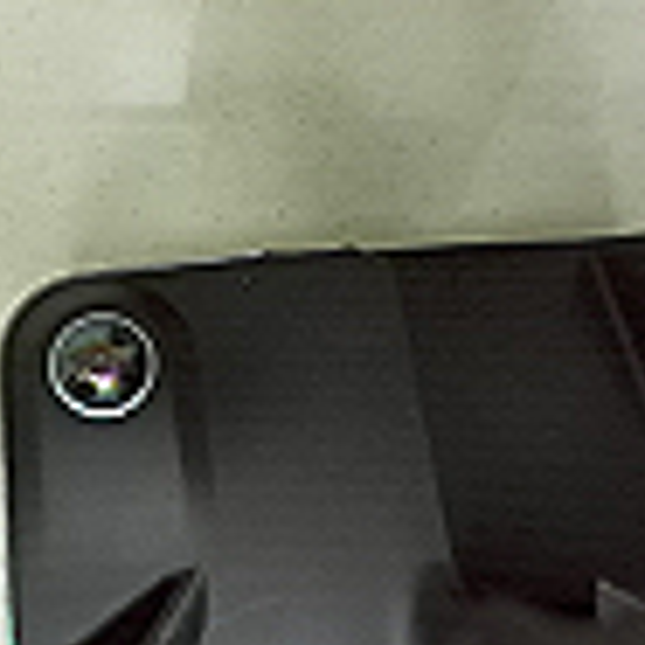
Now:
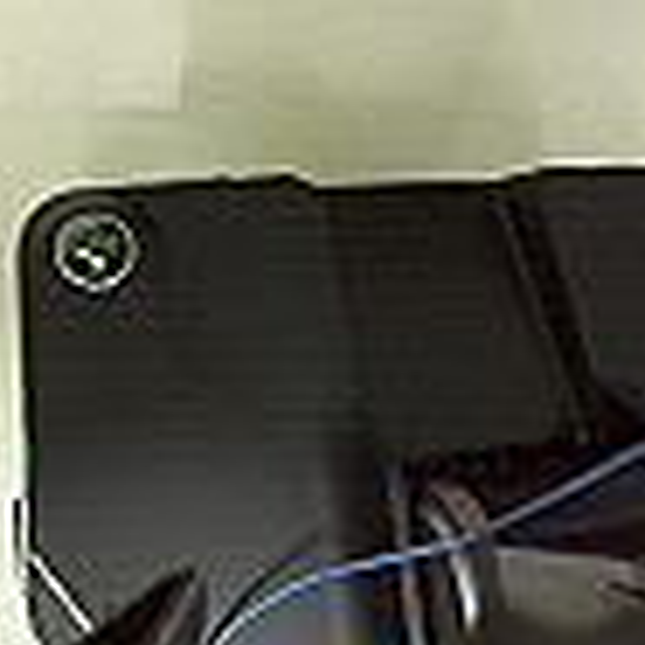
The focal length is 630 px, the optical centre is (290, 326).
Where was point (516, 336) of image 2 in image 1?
[629, 446]
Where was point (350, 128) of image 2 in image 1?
[392, 150]
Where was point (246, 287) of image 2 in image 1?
[299, 404]
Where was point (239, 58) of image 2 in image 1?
[264, 68]
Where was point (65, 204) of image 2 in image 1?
[62, 299]
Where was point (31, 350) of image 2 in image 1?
[16, 501]
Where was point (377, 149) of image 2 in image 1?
[423, 174]
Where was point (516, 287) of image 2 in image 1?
[625, 380]
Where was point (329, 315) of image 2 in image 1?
[407, 440]
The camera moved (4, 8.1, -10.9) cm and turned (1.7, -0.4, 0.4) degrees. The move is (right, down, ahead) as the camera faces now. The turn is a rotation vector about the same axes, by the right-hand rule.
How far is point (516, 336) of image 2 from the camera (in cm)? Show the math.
In image 1: (629, 446)
Lens distortion: small
With the camera's turn undone = (629, 446) rotated by (-1.7, 0.4, -0.4) degrees = (638, 464)
Shift in y = 464 - 336 = 128 px
Pixels from centre = 464 - 326 = 138 px
Depth = (focal length * move down - pixels from centre * move ahead) / shift = (630 * 8.1 - 138 * (-10.9)) / 128 = (5103 - (-1504.2)) / 128 = 6607.2 / 128 = 51.6 cm
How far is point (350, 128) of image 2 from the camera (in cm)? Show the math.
In image 1: (392, 150)
Lens distortion: small
With the camera's turn undone = (392, 150) rotated by (-1.7, 0.4, -0.4) degrees = (395, 169)
Shift in x = 395 - 350 = 45 px
Pixels from centre = 395 - 290 = 105 px
Depth = (focal length * move right - pixels from centre * move ahead) / shift = (630 * 4 - 105 * (-10.9)) / 45 = (2520 - (-1144.5)) / 45 = 3664.5 / 45 = 81.4 cm
